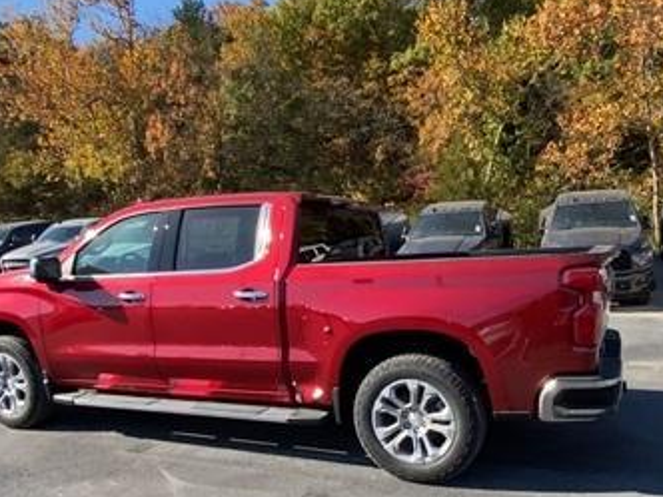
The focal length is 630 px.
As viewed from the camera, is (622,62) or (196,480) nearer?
(196,480)

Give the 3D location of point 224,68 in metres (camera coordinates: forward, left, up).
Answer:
(26.08, 4.14, 6.95)

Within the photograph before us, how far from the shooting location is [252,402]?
453 cm

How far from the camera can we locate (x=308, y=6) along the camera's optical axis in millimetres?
31063

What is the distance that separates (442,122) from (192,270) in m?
15.4

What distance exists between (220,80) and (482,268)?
2284 centimetres

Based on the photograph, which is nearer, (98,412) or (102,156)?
(98,412)

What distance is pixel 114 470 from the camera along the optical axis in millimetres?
4587

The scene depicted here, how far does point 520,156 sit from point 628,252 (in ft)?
27.9

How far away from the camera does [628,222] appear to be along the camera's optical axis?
11.2 meters

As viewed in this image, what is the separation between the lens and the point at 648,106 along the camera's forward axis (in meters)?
15.7

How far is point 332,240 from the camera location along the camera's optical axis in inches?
197

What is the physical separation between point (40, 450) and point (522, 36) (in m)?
16.1

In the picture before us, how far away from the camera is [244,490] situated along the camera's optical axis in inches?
161

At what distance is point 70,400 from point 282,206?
249 centimetres

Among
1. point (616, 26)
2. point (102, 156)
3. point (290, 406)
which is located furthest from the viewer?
point (102, 156)

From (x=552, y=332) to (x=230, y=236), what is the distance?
236 cm

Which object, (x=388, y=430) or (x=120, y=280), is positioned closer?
(x=388, y=430)

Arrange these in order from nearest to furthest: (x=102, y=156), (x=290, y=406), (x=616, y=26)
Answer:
1. (x=290, y=406)
2. (x=616, y=26)
3. (x=102, y=156)

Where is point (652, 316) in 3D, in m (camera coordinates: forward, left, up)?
(9.14, -4.81, -1.01)

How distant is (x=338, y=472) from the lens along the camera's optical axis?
14.0 ft

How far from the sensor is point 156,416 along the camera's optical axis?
5.80 meters

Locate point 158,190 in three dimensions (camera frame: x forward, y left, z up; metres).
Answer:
(22.71, 5.97, 1.94)
